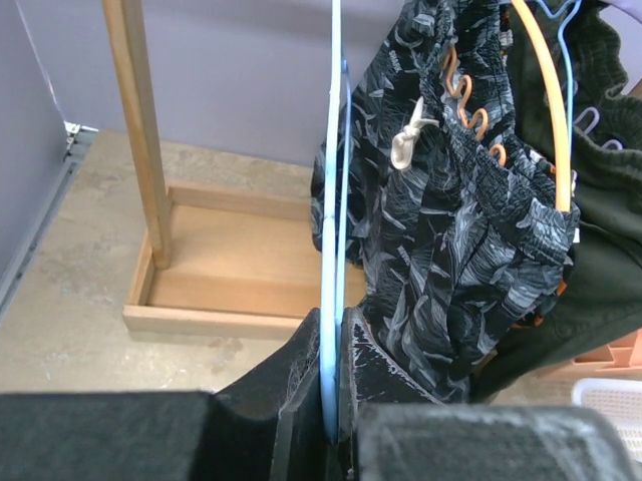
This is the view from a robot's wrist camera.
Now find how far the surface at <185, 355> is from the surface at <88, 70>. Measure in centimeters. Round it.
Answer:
around 47 cm
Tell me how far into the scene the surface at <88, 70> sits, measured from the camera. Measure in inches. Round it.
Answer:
around 28 in
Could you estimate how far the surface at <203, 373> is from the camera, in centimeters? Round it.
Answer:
around 61 cm
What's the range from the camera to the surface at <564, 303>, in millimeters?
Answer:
around 452 mm
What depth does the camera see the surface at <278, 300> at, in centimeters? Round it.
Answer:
around 68 cm
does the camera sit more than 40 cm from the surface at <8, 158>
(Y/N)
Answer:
Y
